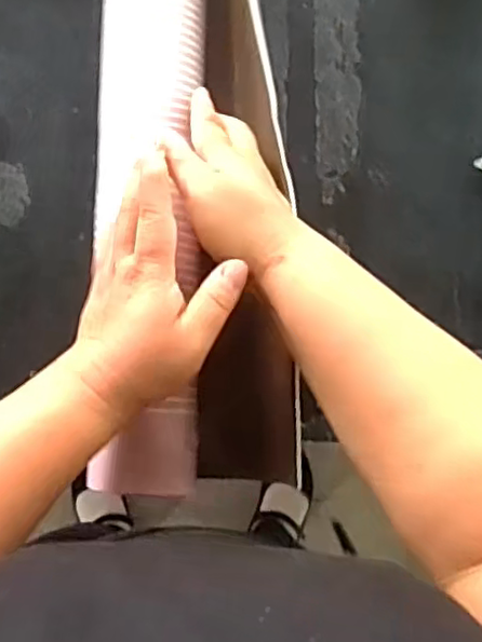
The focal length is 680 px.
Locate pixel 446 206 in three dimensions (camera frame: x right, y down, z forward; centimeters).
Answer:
(16.8, -9.9, 58.8)

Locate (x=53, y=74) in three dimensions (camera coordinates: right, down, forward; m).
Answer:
(-0.162, -0.212, 0.552)

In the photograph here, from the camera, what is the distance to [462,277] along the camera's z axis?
58.6 centimetres

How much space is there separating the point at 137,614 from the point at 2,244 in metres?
0.361

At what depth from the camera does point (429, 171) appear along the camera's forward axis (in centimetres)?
58.9

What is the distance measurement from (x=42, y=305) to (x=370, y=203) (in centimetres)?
28.0

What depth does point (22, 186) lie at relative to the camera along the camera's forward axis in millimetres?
532

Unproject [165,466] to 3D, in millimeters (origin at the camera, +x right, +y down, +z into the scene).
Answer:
(-53, 95, 460)

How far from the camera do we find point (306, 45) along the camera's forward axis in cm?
58.0

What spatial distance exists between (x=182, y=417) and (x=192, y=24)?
298 mm

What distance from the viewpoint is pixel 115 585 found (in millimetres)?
263

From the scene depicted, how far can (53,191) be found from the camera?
1.747ft

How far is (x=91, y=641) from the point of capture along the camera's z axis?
0.776 ft

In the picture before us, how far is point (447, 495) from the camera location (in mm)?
352

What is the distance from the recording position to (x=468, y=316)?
58.2 cm
